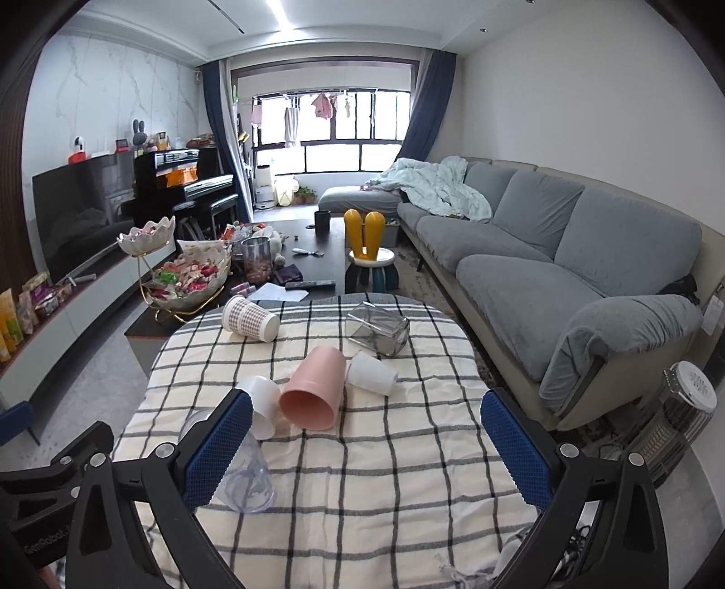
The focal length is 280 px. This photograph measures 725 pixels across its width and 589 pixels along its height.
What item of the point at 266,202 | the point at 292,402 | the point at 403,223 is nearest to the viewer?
the point at 292,402

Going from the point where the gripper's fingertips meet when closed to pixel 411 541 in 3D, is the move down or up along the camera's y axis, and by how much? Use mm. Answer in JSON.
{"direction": "down", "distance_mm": 193}

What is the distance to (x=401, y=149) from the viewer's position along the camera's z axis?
9.510 ft

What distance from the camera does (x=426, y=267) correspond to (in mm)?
1992

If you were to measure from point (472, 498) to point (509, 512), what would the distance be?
5.0cm

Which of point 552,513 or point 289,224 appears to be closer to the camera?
point 552,513

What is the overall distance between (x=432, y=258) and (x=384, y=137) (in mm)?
3629

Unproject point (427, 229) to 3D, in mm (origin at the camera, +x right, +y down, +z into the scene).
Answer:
(357, -490, 1576)

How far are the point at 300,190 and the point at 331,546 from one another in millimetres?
4901

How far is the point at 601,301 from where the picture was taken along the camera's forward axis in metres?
0.441

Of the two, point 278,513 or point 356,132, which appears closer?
point 278,513

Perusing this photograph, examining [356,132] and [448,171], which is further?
[356,132]

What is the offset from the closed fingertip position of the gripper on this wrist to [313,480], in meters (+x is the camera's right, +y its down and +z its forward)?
(-0.061, 0.152, 0.140)

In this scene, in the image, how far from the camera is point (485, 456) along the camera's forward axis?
29.2 cm

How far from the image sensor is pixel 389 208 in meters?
2.369

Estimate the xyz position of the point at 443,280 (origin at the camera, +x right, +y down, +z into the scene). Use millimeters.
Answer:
(411, -173, 1453)

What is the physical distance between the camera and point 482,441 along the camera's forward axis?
0.312 m

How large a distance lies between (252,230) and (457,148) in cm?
286.8

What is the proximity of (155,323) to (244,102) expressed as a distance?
418.4cm

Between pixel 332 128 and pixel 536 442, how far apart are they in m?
4.919

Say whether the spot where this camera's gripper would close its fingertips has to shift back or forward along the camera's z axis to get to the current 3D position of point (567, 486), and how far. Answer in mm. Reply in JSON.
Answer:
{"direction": "back", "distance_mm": 82}

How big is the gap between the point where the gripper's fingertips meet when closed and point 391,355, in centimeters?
32.7

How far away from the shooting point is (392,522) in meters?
0.228

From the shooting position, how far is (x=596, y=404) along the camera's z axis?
19.68 inches

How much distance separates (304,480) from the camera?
0.881ft

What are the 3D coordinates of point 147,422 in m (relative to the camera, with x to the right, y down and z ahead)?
(-0.327, 0.165, 0.297)

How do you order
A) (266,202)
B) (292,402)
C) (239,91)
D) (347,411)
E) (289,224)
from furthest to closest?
(266,202)
(239,91)
(289,224)
(347,411)
(292,402)
